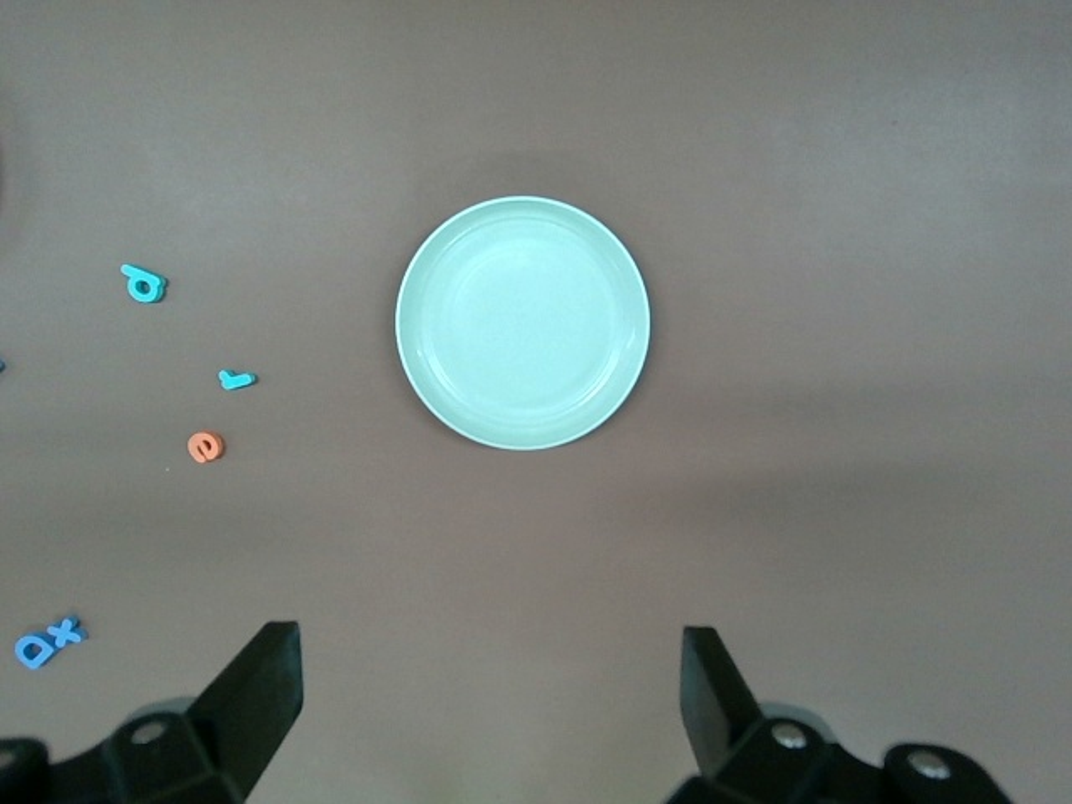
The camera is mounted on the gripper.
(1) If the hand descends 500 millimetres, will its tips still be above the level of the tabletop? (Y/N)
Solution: N
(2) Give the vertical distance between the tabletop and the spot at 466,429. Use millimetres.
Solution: The spot at 466,429 is 19 millimetres above the tabletop.
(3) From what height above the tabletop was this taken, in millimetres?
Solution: The camera is 533 millimetres above the tabletop.
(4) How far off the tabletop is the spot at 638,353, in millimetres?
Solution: Measured up from the tabletop, the spot at 638,353 is at 20 millimetres.
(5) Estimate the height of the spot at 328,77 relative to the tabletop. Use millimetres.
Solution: The spot at 328,77 is 0 millimetres above the tabletop.
